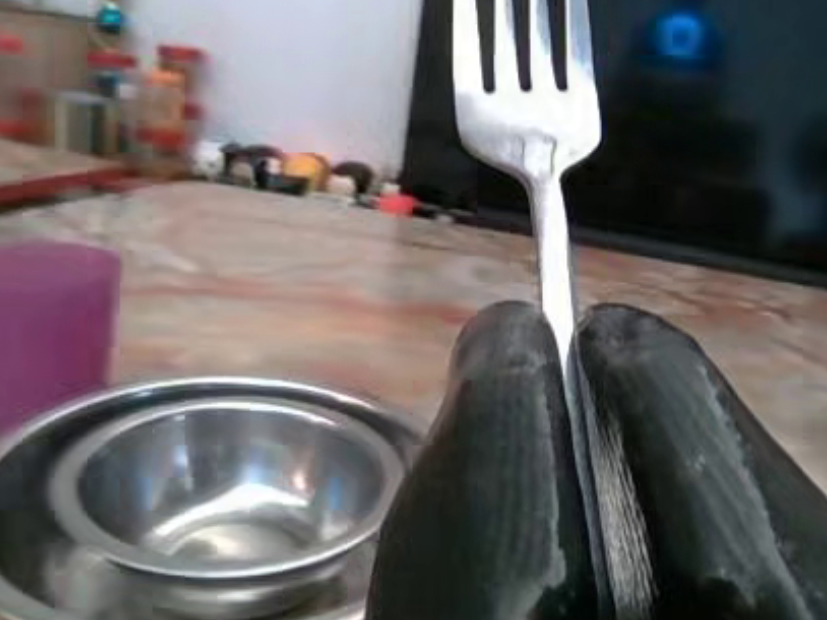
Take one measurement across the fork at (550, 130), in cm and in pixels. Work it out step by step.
Actual size ~ 2.1 cm
Edge pixels: (463, 140), (600, 125)
Size in pixels = sqrt((600 - 463)**2 + (140 - 125)**2) = 138 px
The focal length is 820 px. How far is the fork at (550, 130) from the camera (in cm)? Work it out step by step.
Depth = focal length * actual size / size in pixels = 820 * 2.1 / 138 = 12.5 cm
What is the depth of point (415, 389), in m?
0.491
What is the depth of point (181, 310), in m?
0.576
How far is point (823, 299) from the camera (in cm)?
86.1
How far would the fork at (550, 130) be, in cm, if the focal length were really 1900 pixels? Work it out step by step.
Depth = focal length * actual size / size in pixels = 1900 * 2.1 / 138 = 28.9 cm
